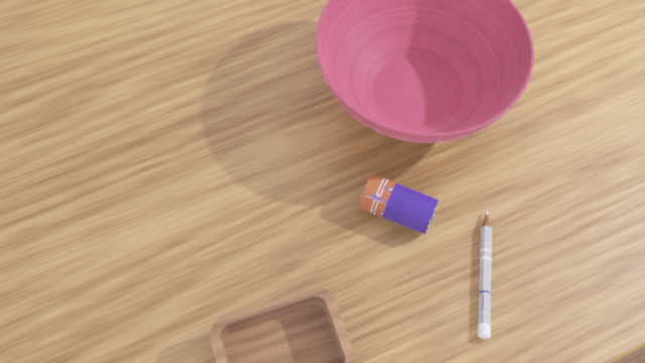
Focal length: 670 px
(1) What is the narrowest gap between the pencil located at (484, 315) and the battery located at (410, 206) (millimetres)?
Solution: 34 millimeters.
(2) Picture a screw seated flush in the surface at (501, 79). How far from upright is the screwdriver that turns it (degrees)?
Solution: 53°.
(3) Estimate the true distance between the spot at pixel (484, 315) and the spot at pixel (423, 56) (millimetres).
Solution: 212 millimeters.
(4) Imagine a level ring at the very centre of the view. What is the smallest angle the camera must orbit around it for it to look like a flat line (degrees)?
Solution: 63°.
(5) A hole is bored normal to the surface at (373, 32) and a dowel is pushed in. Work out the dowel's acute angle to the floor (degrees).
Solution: 43°.
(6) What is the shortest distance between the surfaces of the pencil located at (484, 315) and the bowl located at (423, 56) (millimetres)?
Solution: 57 millimeters.
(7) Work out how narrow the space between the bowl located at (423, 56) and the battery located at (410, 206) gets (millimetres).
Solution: 29 millimeters.
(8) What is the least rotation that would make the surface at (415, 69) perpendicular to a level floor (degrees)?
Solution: 90°.
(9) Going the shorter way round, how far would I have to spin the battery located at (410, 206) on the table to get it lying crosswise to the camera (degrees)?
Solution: 24°.
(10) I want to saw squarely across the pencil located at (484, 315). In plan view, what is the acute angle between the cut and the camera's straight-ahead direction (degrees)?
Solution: 83°.
